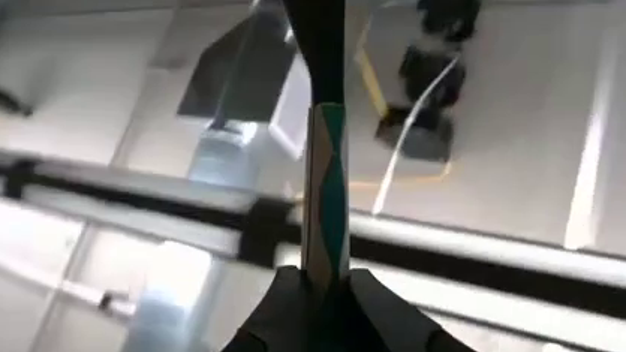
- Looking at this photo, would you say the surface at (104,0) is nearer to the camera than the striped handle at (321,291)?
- No
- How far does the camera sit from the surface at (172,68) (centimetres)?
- Approx. 309.9 cm
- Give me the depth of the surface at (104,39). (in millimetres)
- Approx. 3426 mm
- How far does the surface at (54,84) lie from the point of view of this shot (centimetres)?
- Approx. 345.5 cm
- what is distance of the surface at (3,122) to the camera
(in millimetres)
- Approx. 3525 mm
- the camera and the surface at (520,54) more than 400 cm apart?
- No
